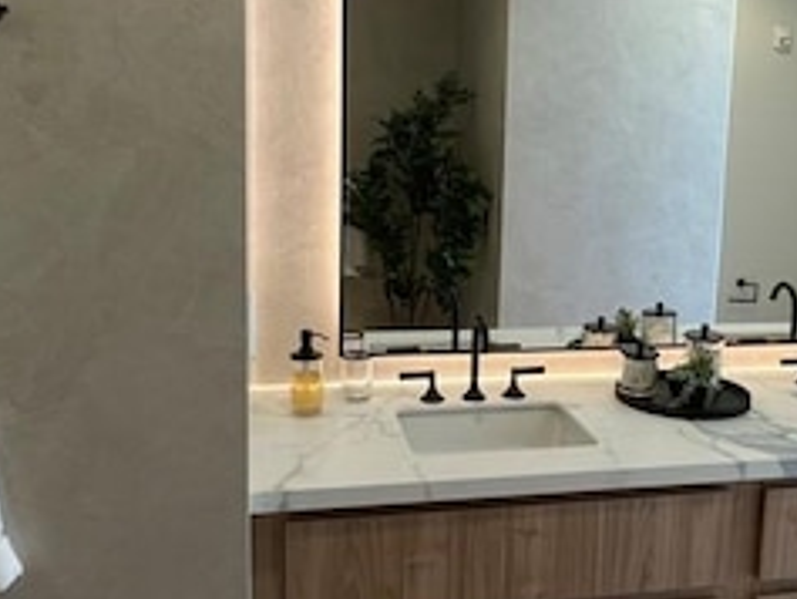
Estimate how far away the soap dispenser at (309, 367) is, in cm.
199.9
